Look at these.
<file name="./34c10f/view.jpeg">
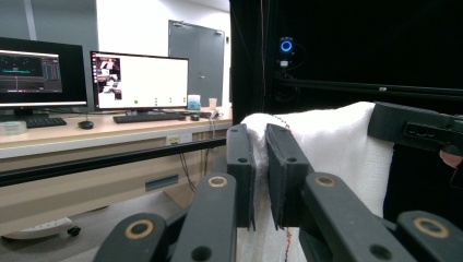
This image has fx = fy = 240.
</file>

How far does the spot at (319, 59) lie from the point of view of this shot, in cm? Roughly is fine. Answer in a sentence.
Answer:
In camera coordinates, the spot at (319, 59) has a depth of 120 centimeters.
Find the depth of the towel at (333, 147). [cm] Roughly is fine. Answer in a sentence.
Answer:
The camera sees the towel at (333, 147) at a depth of 16 centimeters.
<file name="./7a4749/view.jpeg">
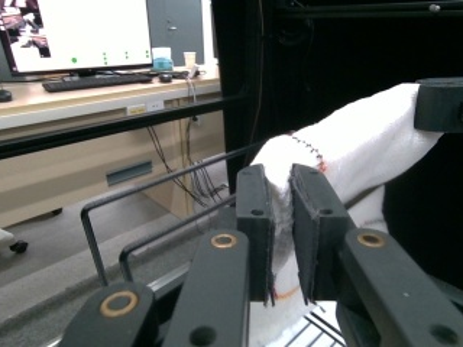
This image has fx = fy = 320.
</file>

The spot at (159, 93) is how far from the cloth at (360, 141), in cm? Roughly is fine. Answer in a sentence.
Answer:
The 3D distance between the cloth at (360, 141) and the spot at (159, 93) comes to 132 centimeters.
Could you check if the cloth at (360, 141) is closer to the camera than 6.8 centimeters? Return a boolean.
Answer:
false
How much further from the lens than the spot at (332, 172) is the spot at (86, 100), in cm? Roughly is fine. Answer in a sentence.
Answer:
The spot at (86, 100) is more remote from the camera than the spot at (332, 172) by 107 centimeters.
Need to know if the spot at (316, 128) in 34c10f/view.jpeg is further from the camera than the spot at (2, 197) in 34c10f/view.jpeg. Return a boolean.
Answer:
false
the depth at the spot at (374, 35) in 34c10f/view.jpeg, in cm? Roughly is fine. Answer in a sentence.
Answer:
In camera coordinates, the spot at (374, 35) in 34c10f/view.jpeg has a depth of 100 centimeters.
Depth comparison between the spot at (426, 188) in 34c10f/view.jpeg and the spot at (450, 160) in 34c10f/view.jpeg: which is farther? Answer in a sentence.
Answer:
Of the spot at (426, 188) in 34c10f/view.jpeg and the spot at (450, 160) in 34c10f/view.jpeg, the one farther from the camera is the spot at (426, 188) in 34c10f/view.jpeg.
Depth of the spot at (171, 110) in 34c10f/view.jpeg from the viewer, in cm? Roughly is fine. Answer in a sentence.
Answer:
Looking through the camera, the spot at (171, 110) in 34c10f/view.jpeg is about 173 centimeters away.
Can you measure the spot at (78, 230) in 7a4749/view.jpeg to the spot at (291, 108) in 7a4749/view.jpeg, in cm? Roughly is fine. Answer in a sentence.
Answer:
Going straight from the spot at (78, 230) in 7a4749/view.jpeg to the spot at (291, 108) in 7a4749/view.jpeg covers 126 centimeters.
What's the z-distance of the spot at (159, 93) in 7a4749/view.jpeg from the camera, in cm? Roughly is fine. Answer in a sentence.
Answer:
The spot at (159, 93) in 7a4749/view.jpeg appears at a camera distance of 137 centimeters.
